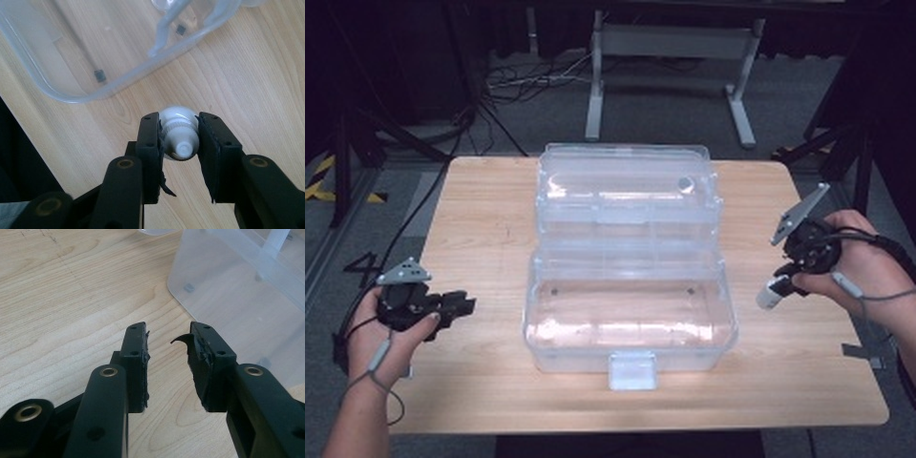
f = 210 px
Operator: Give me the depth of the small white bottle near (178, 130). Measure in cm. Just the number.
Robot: 9.3
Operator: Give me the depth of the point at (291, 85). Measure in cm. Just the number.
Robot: 27.8
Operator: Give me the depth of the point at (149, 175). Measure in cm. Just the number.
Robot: 7.7
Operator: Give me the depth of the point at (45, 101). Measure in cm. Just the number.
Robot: 26.3
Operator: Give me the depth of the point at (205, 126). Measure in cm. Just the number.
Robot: 9.0
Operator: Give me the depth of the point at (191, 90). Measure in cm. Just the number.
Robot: 27.2
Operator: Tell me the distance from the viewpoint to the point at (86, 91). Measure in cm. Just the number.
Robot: 26.5
